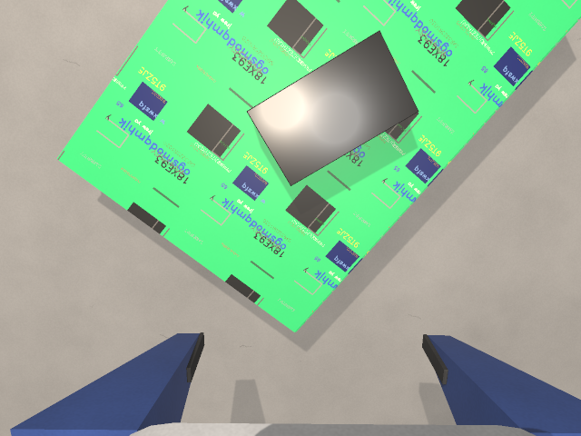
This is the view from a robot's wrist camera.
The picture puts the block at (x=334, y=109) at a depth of 155 millimeters.
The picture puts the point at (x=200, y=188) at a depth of 178 millimeters.
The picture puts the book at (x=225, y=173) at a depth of 177 millimeters.
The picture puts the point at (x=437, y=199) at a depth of 211 millimeters.
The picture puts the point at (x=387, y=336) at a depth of 229 millimeters.
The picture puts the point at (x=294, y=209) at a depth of 182 millimeters.
